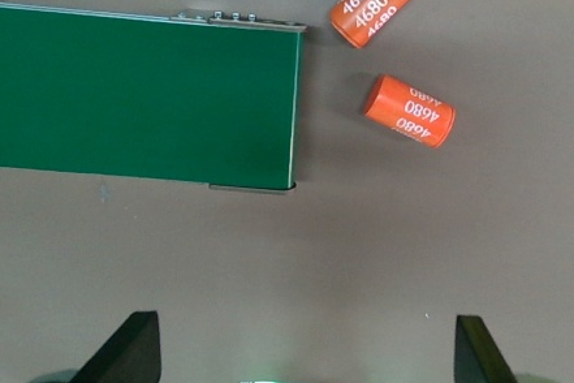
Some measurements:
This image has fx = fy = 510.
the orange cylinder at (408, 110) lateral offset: Right 74mm
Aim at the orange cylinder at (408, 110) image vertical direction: Up
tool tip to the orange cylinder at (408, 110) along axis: 334mm
